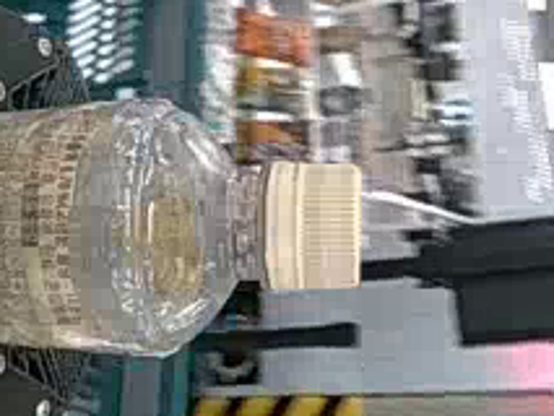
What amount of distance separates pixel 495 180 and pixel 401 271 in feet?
1.092

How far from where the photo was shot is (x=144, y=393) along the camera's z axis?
14.49 inches

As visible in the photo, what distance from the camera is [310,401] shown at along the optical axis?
2.006m

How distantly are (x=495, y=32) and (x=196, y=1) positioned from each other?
1246 millimetres

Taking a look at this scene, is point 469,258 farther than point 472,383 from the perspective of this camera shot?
No

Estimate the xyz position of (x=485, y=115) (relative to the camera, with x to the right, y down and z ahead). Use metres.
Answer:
(0.529, -0.234, 1.422)

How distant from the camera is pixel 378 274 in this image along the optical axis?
1.311 meters

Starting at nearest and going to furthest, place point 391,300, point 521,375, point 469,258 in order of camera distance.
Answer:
point 469,258, point 521,375, point 391,300

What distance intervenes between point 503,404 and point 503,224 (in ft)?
2.620

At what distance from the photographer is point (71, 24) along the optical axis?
1.636ft

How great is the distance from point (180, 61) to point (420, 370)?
1751 mm

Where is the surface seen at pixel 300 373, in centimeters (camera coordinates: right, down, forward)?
(8.9, 62.2, 210.6)

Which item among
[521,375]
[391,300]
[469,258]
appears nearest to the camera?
[469,258]

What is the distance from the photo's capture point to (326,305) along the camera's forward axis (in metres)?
2.174

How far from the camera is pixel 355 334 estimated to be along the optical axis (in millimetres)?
1564

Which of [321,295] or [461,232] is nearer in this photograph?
[461,232]

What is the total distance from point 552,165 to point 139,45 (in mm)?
1153

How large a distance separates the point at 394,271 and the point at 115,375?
3.264 ft

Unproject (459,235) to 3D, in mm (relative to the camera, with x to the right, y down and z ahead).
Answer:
(439, 66, 1345)

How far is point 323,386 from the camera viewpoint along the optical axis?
6.741ft

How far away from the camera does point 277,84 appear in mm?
1590

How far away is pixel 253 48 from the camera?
1.625 m

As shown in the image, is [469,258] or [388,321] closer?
[469,258]
